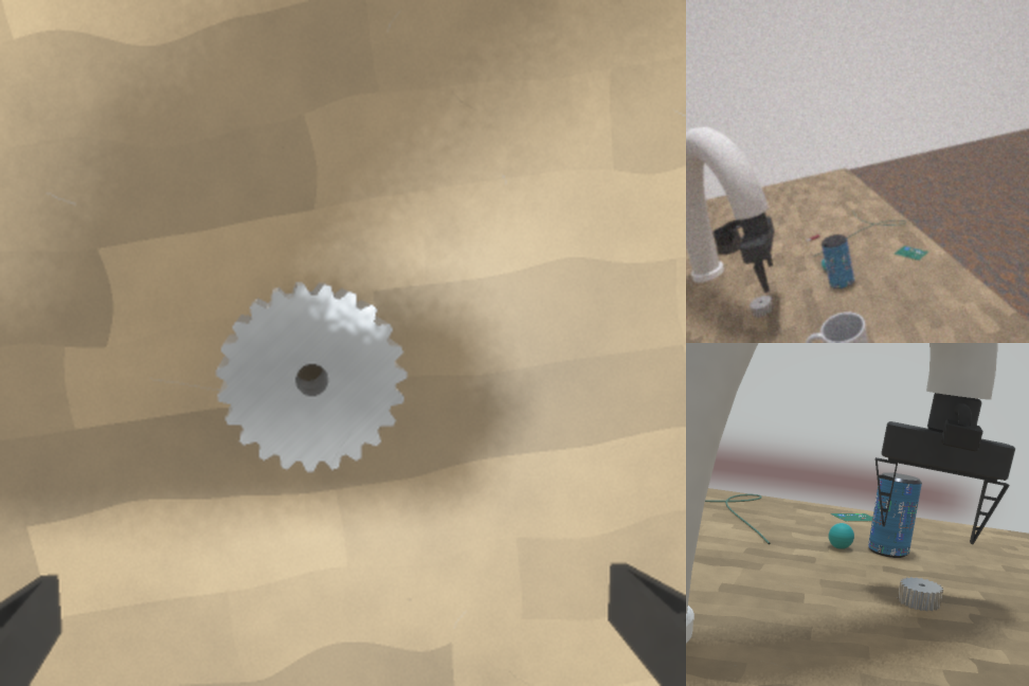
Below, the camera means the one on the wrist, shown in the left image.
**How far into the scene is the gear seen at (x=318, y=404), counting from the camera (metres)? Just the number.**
0.174

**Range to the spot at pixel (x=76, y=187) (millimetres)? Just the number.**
181

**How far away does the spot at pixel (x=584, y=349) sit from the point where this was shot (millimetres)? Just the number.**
203

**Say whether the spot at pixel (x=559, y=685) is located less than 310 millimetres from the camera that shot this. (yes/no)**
Yes

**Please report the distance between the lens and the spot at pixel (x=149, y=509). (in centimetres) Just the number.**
19.6

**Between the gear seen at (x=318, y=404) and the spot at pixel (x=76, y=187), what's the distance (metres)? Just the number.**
0.096

